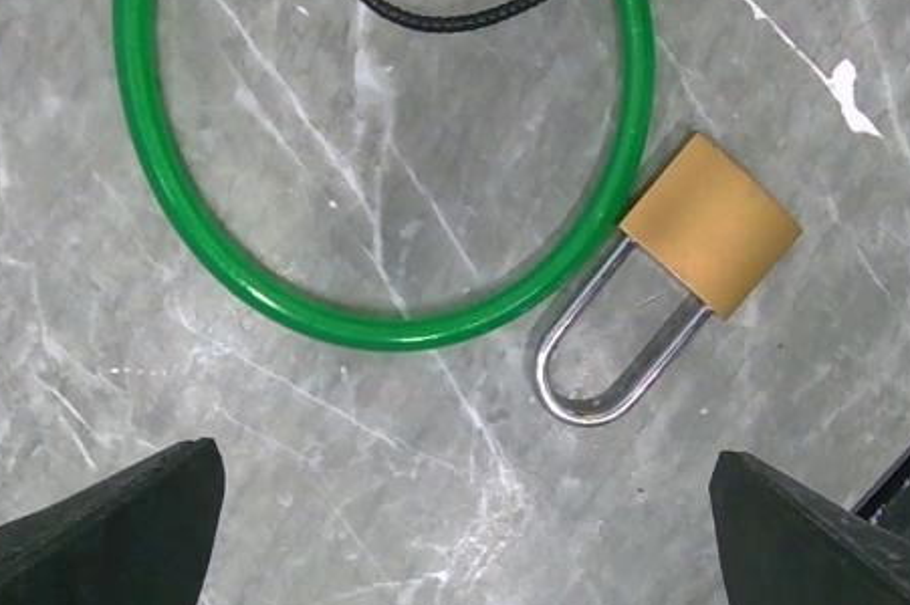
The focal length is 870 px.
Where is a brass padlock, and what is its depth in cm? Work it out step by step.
Pixel: (707, 222)
Endpoints: (551, 410), (751, 180)
Span in pixels = √((751 − 551)² + (410 − 180)²) = 305 px
Physical span ≈ 11.2 cm
Depth = focal length × physical span ÷ span in pixels = 870 × 11.2 ÷ 305 = 31.9 cm
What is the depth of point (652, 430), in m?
0.351
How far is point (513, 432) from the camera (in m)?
0.344
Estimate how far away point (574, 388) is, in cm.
34.3
